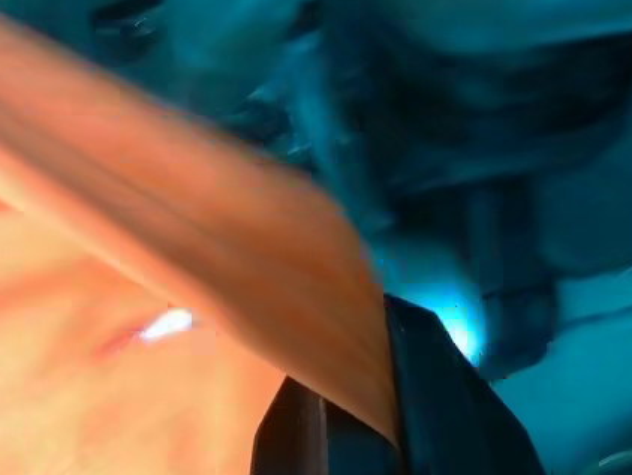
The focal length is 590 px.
Check whether the distance from the camera to point [330, 405] is below 48 mm.
Answer: no
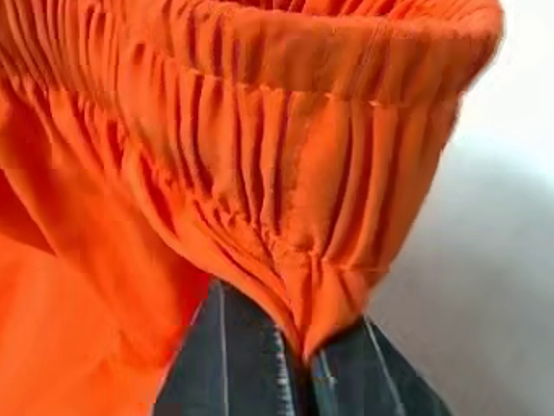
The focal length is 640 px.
Check whether the distance from the camera to point [244, 405] is below 29 mm.
Answer: no
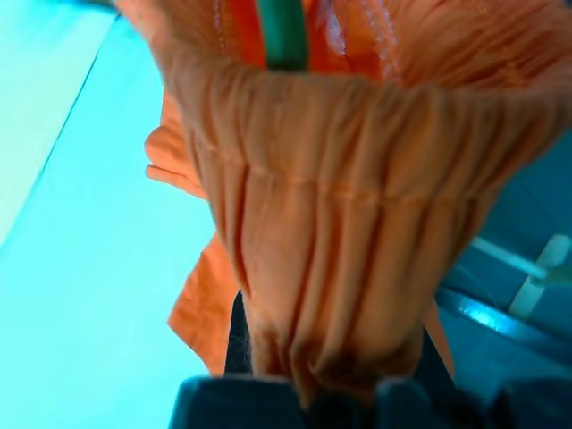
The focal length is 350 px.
Check whether the distance from the camera to point [113, 264] is below 200 mm.
Answer: no
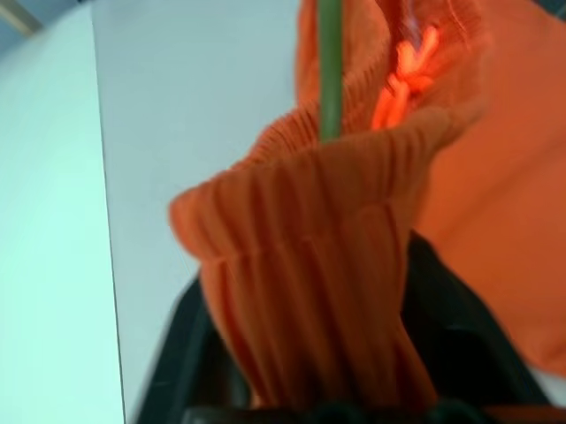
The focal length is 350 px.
Check whether the distance from the camera to point [67, 252] is below 200 mm.
Answer: no
